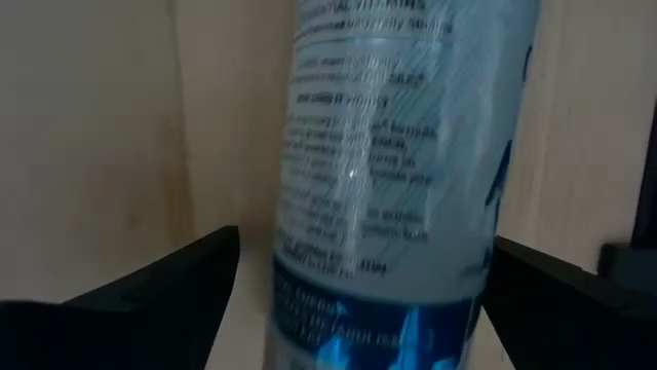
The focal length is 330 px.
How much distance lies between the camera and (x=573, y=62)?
0.136m

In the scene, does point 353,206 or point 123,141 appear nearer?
point 353,206

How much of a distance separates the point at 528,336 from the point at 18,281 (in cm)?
14.6

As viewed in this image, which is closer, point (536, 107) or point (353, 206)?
point (353, 206)

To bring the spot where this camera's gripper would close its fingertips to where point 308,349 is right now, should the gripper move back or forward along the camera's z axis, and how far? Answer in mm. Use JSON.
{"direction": "back", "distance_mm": 36}

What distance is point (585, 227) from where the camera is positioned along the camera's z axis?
0.155 m

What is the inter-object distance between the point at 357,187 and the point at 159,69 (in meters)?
0.075

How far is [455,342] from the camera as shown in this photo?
0.073 meters

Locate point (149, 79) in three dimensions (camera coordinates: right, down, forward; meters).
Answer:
(-0.055, -0.033, 0.100)

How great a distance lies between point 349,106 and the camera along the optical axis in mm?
67

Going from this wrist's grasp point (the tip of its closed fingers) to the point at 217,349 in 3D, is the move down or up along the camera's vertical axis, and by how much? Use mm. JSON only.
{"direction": "down", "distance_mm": 40}

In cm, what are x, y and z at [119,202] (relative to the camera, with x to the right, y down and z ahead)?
(-6.7, 0.5, 10.4)

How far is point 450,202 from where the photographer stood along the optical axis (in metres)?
0.067

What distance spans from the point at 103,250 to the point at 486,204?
11.3 centimetres

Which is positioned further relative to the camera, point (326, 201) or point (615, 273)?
point (615, 273)

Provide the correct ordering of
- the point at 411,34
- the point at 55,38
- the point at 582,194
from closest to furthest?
the point at 411,34, the point at 55,38, the point at 582,194

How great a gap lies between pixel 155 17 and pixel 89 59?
0.073 ft

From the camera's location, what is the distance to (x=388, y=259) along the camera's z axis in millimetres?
68

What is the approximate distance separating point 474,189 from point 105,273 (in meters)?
0.113

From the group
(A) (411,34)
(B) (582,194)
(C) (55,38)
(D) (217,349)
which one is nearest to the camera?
(A) (411,34)

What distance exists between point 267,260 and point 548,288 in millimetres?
85

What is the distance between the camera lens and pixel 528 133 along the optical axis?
0.449 ft

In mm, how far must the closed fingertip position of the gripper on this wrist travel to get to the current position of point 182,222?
60

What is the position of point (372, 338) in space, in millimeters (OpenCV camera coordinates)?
(9, 31, 69)

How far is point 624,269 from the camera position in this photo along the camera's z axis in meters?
0.155

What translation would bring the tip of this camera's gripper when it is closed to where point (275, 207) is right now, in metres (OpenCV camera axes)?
(-0.029, -0.012, 0.007)

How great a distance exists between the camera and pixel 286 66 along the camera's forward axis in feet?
0.357
